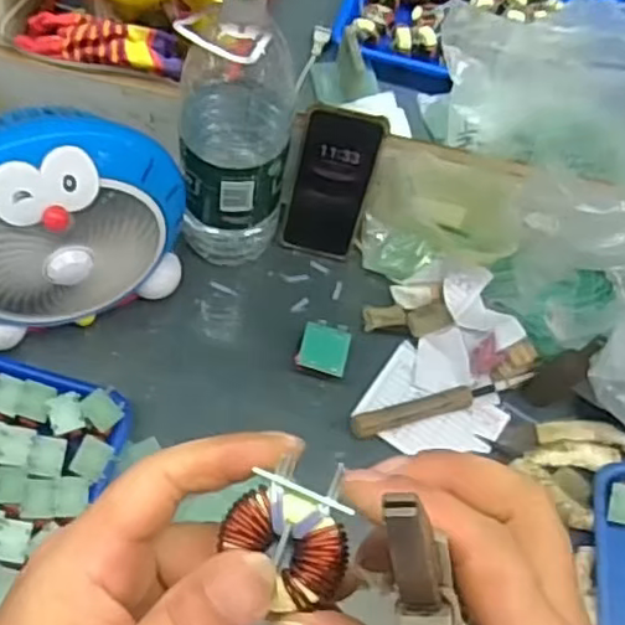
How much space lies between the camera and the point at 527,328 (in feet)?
2.65

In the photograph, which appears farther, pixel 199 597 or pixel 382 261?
pixel 382 261

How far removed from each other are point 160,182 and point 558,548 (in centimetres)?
50.0

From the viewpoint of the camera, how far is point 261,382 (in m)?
0.80

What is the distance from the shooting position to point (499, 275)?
0.82m

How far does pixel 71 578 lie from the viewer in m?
0.23

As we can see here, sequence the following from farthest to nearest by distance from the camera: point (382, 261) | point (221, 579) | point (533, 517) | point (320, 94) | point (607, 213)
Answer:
point (320, 94) > point (382, 261) > point (607, 213) > point (533, 517) > point (221, 579)

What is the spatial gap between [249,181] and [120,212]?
5.00 inches

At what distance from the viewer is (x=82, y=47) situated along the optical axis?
81.3 cm

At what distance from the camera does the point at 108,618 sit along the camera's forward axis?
0.777 feet

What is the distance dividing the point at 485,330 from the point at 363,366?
0.416 ft

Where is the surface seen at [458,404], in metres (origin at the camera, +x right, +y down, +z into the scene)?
(0.143, 0.093, 0.785)

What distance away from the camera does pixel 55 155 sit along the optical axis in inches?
23.04

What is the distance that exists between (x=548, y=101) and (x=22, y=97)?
1.781 feet

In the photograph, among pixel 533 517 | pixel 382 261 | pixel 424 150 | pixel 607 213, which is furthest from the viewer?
pixel 382 261

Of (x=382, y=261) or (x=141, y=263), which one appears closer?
(x=141, y=263)

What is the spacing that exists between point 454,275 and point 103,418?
1.248ft

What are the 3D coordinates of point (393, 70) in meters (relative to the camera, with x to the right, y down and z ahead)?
(0.098, -0.301, 0.991)

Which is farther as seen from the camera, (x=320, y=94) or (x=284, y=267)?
(x=320, y=94)

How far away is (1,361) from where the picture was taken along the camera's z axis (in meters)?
0.72

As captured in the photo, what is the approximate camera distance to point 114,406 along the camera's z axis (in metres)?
0.71

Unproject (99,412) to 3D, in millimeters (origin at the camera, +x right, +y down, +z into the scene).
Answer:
(-200, 94, 704)

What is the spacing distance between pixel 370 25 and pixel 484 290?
0.38 m
